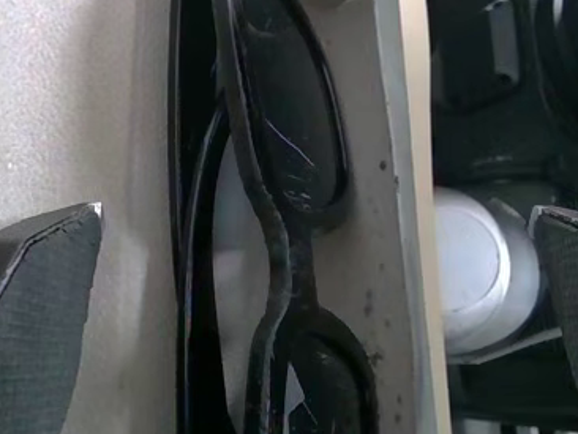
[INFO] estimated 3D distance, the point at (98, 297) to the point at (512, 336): 282mm
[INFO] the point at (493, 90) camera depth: 317mm
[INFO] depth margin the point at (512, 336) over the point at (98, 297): 234mm
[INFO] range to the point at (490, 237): 318mm
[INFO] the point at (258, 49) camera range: 108mm
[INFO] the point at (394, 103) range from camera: 123mm
